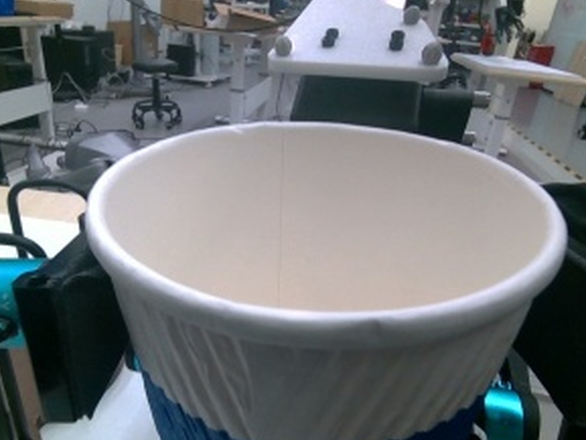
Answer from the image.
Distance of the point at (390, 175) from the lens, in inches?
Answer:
Around 3.7 in
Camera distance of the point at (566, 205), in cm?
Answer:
Around 30.2 cm
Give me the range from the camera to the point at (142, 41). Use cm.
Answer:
Around 373.9 cm
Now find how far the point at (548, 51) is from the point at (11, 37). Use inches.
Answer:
Around 172.7 in
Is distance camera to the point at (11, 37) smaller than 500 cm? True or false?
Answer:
True
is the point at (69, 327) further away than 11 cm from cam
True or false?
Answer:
False
